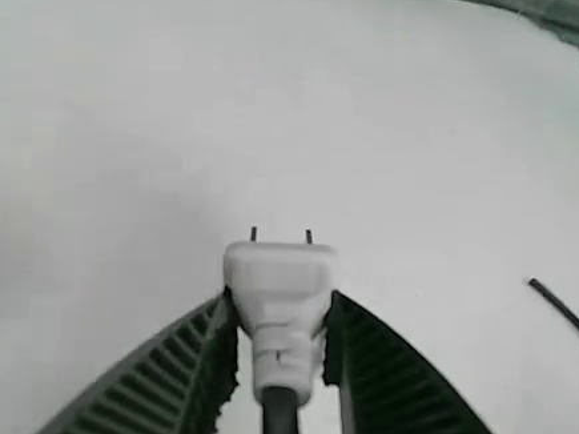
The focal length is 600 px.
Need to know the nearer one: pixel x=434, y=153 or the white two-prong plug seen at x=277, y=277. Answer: The white two-prong plug seen at x=277, y=277 is nearer.
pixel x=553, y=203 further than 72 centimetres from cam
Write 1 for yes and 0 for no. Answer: 0
